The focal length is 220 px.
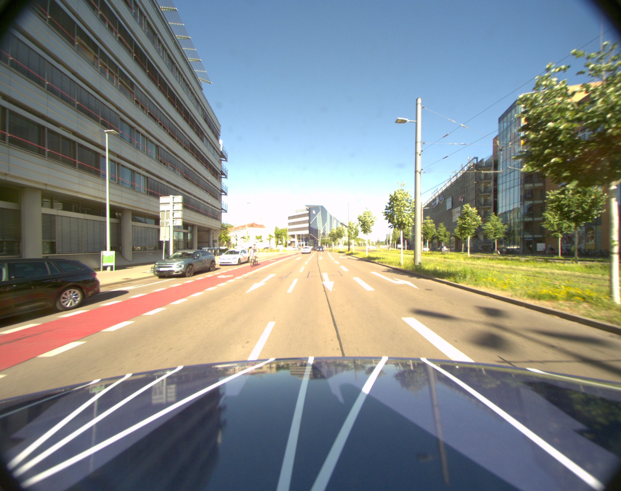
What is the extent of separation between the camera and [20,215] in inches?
409

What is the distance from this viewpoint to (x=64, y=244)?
1240 centimetres

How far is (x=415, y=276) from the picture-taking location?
34.5ft

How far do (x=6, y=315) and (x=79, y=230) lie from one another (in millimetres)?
11639

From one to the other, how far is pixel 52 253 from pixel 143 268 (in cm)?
473

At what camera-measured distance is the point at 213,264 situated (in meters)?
14.9

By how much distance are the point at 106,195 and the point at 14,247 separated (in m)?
4.74

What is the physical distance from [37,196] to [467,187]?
8063 centimetres

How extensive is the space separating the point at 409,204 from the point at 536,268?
390 inches

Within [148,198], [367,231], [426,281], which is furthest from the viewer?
[367,231]

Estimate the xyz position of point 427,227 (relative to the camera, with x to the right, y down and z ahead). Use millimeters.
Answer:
(19905, -3560, 37384)

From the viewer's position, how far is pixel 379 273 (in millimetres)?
12375

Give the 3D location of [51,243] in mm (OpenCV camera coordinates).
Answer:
(-14012, -229, 11729)

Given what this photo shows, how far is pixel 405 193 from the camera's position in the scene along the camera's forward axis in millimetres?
16025

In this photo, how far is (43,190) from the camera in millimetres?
10423

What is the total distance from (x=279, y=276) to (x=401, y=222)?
30.0 feet

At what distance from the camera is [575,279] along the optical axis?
10881 millimetres

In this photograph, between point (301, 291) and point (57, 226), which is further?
point (57, 226)

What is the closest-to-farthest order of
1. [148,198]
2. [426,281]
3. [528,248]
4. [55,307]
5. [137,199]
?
[55,307], [426,281], [137,199], [148,198], [528,248]

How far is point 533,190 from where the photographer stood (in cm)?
4259

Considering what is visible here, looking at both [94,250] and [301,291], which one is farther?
[94,250]

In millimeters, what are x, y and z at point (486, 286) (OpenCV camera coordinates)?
(5735, 1259, 7160)
